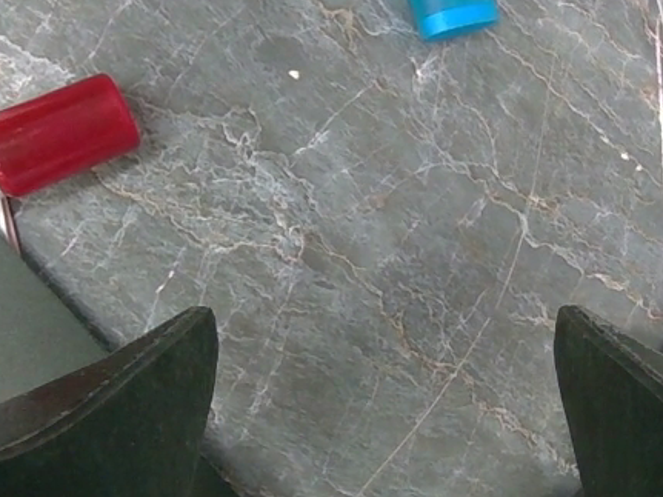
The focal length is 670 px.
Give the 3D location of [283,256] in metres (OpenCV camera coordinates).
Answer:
(-0.013, 0.002, 0.196)

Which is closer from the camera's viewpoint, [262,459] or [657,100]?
[262,459]

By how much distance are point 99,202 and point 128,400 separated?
97mm

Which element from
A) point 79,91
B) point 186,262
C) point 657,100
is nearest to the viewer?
point 79,91

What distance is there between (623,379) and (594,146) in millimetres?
135

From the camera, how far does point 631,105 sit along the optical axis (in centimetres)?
21.9

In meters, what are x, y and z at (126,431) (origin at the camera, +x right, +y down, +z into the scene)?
(-0.030, 0.027, 0.100)

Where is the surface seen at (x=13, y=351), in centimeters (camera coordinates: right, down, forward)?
(-8.1, 2.6, 17.8)

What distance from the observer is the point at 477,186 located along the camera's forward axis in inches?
8.19

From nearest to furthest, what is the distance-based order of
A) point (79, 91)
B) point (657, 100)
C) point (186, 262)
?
point (79, 91) < point (186, 262) < point (657, 100)

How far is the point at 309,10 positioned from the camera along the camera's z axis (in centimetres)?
19.5

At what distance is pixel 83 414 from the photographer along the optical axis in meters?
0.09

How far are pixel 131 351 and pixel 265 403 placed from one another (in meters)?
0.09

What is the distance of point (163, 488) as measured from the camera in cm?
11.6

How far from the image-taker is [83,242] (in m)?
0.18

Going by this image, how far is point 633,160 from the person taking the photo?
8.66 inches

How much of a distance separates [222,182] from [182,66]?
33mm

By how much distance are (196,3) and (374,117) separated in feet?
0.19

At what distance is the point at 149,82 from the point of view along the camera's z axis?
186mm

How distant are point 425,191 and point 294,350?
62mm

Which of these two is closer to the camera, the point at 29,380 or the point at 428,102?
the point at 29,380

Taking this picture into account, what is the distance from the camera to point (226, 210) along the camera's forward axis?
7.55 inches
